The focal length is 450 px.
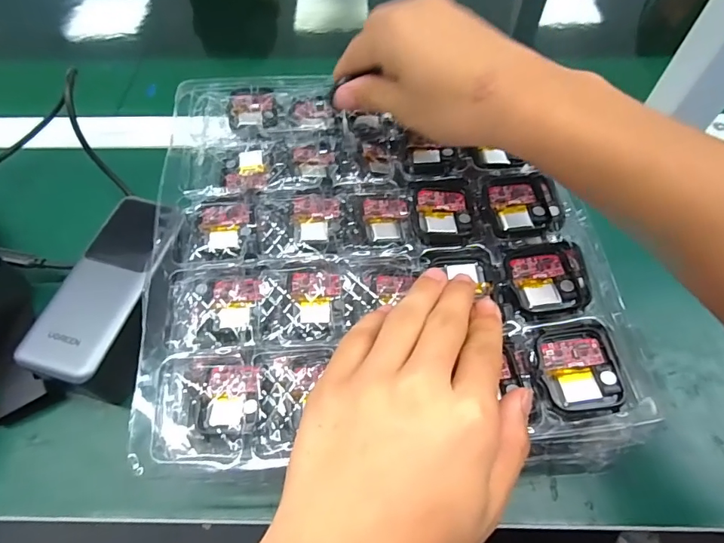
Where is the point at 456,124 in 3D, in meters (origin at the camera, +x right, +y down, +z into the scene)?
(0.052, -0.081, 0.251)

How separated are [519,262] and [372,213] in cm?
9.8

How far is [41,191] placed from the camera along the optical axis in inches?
15.23

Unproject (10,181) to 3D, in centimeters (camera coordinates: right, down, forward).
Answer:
(-30.4, -7.8, 38.4)

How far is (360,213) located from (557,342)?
5.62 inches

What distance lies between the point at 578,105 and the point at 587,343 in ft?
0.403

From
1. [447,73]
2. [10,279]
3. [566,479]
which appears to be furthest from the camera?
[10,279]

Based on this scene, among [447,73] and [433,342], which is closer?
[433,342]

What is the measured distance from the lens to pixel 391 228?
299 mm

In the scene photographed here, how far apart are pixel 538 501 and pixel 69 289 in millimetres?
313

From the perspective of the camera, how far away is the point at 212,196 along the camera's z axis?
30.2 cm

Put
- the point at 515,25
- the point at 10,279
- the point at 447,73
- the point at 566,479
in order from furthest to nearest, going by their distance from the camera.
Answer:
the point at 515,25
the point at 10,279
the point at 566,479
the point at 447,73

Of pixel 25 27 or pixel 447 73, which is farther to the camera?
pixel 25 27

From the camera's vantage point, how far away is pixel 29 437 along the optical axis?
288 millimetres

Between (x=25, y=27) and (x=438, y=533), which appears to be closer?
(x=438, y=533)

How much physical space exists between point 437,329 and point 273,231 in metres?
0.129

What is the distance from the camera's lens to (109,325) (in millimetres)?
271

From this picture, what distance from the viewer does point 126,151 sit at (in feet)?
1.241

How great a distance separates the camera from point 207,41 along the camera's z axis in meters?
1.078

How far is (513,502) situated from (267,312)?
184 mm

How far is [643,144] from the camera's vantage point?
19.8 cm

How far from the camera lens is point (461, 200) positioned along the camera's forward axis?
293 mm

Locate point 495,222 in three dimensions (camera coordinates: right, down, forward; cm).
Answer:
(8.4, -3.1, 28.7)
